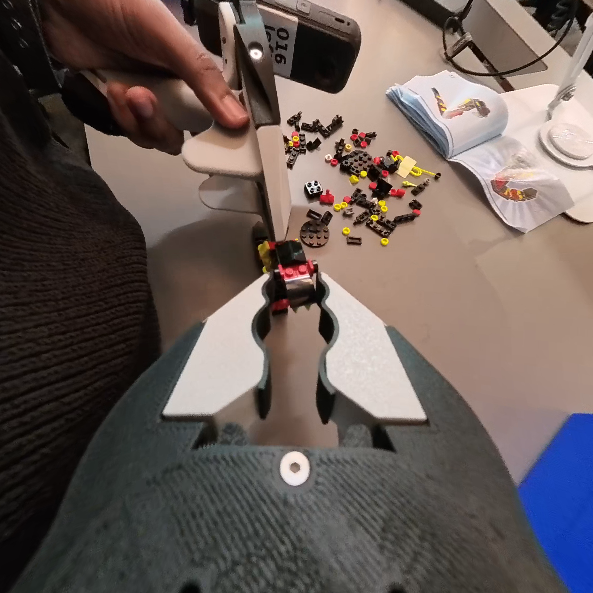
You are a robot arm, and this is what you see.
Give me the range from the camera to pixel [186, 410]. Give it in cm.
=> ~6 cm
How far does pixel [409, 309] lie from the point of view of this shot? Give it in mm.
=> ~255 mm
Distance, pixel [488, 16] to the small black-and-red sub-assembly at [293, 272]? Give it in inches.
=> ~26 in
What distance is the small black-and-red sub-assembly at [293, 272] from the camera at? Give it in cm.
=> ~15 cm
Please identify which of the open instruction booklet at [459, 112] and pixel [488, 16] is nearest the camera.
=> the open instruction booklet at [459, 112]
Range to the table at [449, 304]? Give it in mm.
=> ~260 mm
